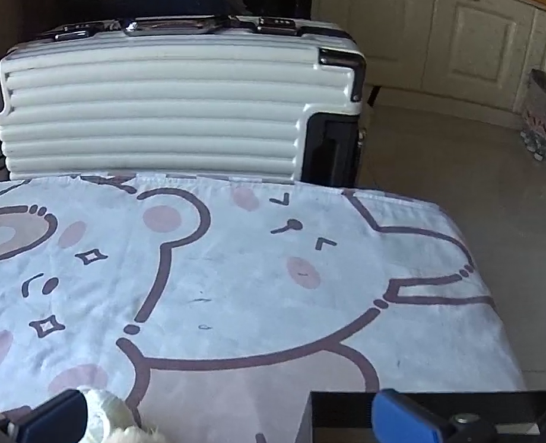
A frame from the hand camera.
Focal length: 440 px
How far from the yarn ball at pixel (105, 406) is the black box at pixel (438, 400) in millimeters? No need to be exact. Just the number.
218
camera to the black box at pixel (438, 400) distance pls
Report lengths in millimeters. No need to be exact. Just the number.
255
Determine whether the point at (165, 427) or the point at (403, 187) is closer to the camera.
point at (165, 427)
Depth of the yarn ball at pixel (105, 406) from the viewer in millimeters? No need to be exact. Just the number.
253
What's the depth to the point at (503, 104) in millimeters? No need to be exact. Just the number.
1329
Camera distance of the point at (528, 127) in millimeters? No need to be exact. Just the number.
1251
Tell me whether the point at (324, 53) is closer to the camera than the point at (209, 335). Return a boolean.
False
